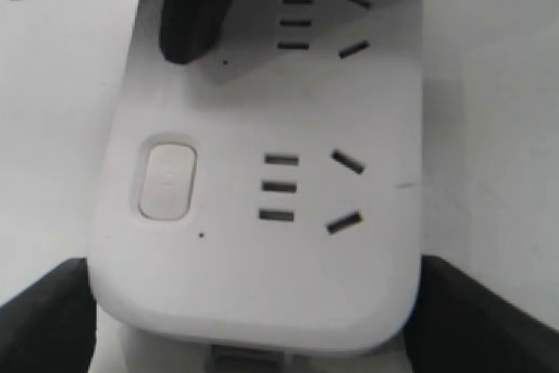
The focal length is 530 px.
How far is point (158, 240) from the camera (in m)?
0.11
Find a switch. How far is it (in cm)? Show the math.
Location: (164, 201)
Edges: (161, 219), (174, 144)
Span in the image = sqrt((174 - 161)^2 + (219 - 144)^2) = 76 px
True span ≈ 1.7 cm
Depth = focal length * true span / span in the image = 530 * 1.7 / 76 = 11.9 cm
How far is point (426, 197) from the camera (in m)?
0.14
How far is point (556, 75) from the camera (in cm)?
15.1
